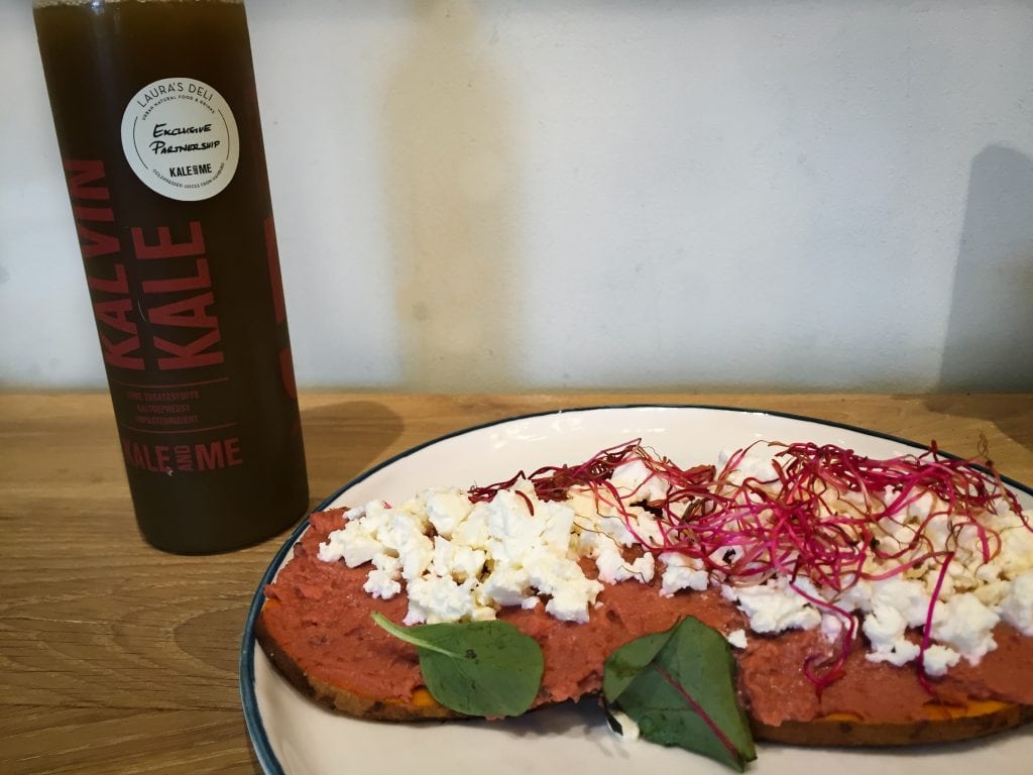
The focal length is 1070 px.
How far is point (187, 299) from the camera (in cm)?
32.2
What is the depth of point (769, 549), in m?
0.290
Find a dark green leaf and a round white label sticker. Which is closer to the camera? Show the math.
Dark green leaf: at (476, 665), depth ≈ 27.1 cm
Round white label sticker: at (181, 138), depth ≈ 30.4 cm
Depths: 27.1 < 30.4
Answer: dark green leaf
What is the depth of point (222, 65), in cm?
30.7
